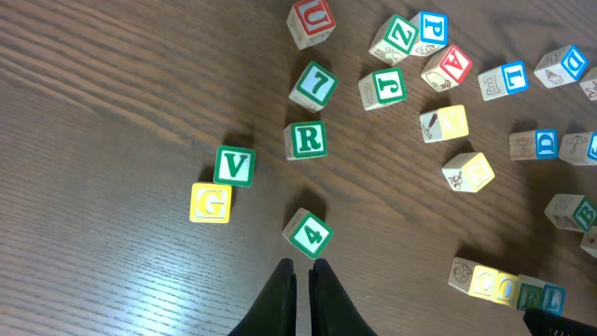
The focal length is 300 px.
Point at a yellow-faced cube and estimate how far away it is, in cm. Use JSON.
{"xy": [212, 195], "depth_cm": 23.7}
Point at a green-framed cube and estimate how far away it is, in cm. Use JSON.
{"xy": [235, 158], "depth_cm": 24.2}
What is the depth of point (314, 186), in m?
0.29
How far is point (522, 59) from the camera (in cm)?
34.9
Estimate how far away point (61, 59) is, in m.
0.24
